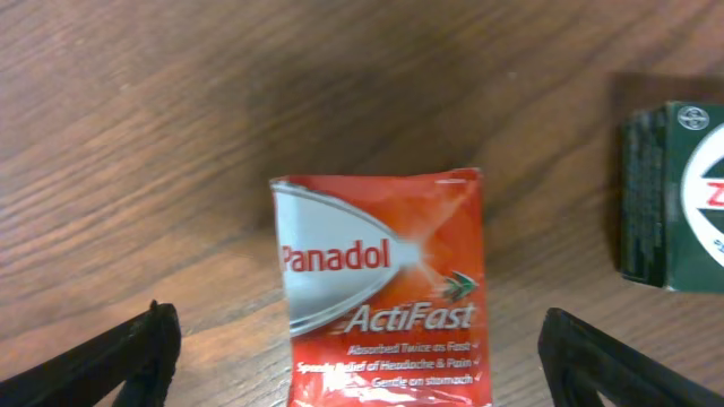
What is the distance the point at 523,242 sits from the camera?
0.482ft

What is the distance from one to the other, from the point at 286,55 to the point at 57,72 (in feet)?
0.361

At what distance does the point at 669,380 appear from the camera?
2.40 inches

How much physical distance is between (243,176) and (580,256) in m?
0.142

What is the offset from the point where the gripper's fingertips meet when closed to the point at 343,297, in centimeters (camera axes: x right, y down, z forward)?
(-0.5, -0.5, 1.9)

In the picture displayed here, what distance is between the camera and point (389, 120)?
155mm

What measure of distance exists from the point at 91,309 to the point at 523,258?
0.615 feet

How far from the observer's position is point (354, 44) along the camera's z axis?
0.158 metres

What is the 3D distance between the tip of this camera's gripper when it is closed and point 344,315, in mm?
20

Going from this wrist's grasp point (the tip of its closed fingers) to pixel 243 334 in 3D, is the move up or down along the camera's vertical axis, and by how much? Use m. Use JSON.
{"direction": "down", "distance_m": 0.021}

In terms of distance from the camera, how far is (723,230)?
115mm

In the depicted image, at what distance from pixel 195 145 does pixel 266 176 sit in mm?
36

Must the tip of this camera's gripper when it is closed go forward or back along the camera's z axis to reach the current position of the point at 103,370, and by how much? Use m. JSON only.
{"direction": "back", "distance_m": 0.027}

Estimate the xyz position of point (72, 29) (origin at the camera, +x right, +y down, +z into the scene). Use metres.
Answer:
(-0.134, -0.081, 0.170)

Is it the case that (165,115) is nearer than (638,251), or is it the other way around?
(638,251)

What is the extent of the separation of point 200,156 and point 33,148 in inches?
3.23

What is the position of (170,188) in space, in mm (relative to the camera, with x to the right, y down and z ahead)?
(-83, -6, 162)

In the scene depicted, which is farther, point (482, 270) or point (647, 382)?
point (482, 270)

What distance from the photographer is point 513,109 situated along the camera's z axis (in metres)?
0.150

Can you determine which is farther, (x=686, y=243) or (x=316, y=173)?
(x=316, y=173)

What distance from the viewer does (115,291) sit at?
162 millimetres

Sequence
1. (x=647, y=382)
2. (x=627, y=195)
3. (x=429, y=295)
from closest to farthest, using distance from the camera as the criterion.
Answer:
1. (x=647, y=382)
2. (x=429, y=295)
3. (x=627, y=195)

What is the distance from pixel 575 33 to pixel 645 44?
0.090 feet

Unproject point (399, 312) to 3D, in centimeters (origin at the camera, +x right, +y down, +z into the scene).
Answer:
(1.3, 3.4, 11.3)

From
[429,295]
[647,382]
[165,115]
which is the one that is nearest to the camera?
[647,382]

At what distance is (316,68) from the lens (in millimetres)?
159

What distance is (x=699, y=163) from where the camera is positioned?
117 mm
